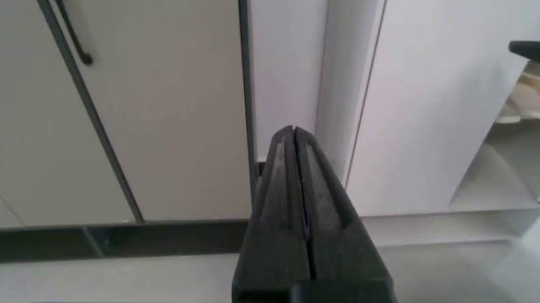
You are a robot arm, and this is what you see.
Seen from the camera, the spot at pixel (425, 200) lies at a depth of 58.6 cm.
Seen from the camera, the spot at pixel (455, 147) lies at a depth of 50.5 cm.
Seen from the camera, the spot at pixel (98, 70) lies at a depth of 38.3 cm.
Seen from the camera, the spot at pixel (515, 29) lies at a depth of 38.6 cm.
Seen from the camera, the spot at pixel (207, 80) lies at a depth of 39.9 cm.
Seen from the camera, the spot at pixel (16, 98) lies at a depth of 40.2 cm.
